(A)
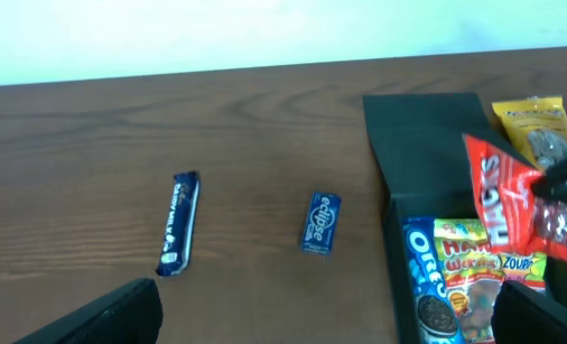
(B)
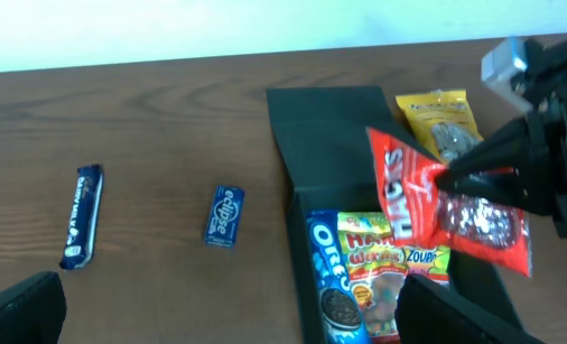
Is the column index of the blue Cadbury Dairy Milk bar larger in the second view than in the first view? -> no
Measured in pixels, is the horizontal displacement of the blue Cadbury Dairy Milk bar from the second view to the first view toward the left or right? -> right
